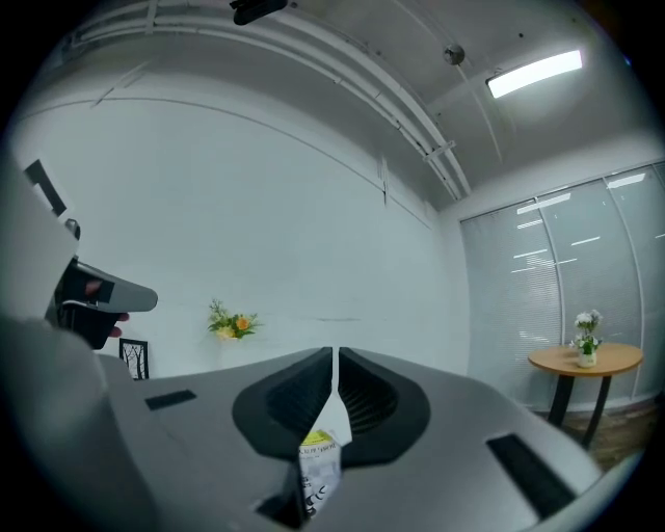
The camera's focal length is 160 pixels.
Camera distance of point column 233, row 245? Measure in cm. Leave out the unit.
59.3

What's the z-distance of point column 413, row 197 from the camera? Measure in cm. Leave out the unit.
170.0

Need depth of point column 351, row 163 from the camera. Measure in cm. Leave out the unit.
114.1

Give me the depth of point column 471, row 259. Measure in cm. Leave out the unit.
169.9

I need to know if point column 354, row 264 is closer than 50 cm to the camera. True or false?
false

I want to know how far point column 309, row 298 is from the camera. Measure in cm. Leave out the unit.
74.7

